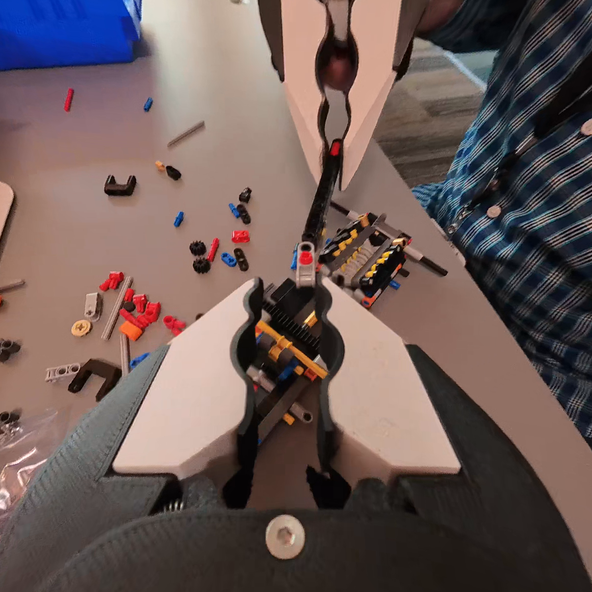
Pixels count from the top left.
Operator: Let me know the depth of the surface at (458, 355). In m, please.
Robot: 0.236
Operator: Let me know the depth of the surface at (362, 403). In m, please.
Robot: 0.075
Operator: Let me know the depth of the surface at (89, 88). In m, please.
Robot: 0.414
